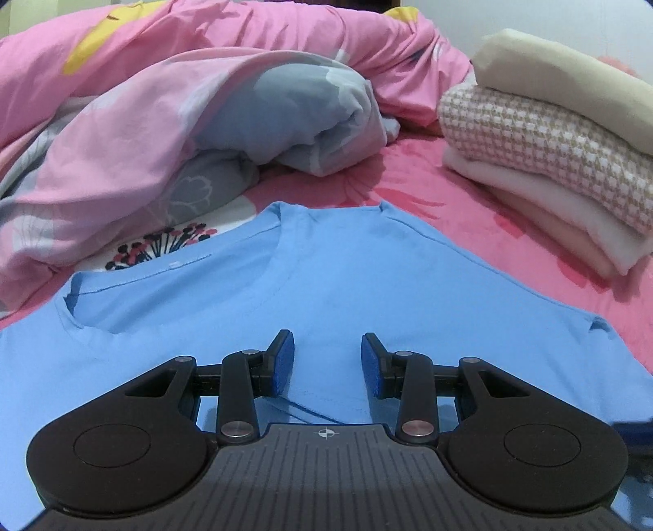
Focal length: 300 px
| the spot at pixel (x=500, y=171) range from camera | 303 millimetres |
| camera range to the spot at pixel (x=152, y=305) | 189 millimetres |
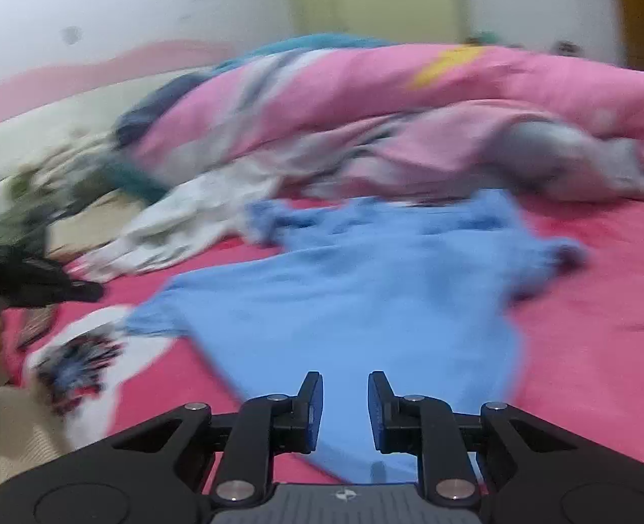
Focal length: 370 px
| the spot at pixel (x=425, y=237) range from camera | 453 millimetres |
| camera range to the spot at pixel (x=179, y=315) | 402 millimetres |
